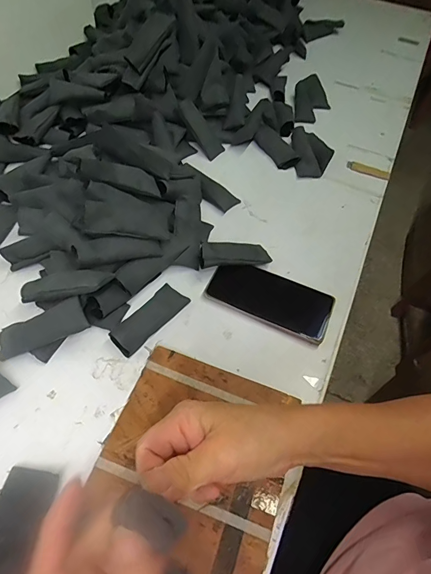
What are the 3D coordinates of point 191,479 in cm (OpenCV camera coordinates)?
(-1.5, 11.6, 22.4)

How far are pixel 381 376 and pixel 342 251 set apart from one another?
0.880 metres

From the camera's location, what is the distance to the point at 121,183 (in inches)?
18.48

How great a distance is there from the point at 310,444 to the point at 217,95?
622 millimetres

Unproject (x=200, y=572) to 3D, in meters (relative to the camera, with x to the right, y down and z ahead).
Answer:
(-0.013, 0.246, 0.320)

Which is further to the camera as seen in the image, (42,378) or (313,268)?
(313,268)

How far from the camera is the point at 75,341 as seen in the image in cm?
44.0

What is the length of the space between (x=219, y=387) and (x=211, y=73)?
21.90 inches

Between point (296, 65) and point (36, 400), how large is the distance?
3.024 feet

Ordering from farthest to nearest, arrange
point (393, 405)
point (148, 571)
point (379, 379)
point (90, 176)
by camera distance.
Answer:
point (379, 379), point (90, 176), point (393, 405), point (148, 571)

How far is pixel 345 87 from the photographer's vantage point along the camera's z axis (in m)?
0.799

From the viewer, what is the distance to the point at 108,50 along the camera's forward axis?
2.330 feet

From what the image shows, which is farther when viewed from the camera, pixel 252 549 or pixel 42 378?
pixel 42 378

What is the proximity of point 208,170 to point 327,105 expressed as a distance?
335mm

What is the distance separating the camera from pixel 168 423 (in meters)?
0.246

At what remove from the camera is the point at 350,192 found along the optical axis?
635 mm

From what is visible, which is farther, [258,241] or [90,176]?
[258,241]

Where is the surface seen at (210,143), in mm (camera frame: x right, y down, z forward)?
(-9, -252, 650)

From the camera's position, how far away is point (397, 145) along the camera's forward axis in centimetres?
70.5

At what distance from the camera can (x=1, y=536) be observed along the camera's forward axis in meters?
0.312

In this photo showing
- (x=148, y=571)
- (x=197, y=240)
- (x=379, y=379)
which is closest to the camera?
(x=148, y=571)

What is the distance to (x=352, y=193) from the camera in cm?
63.4
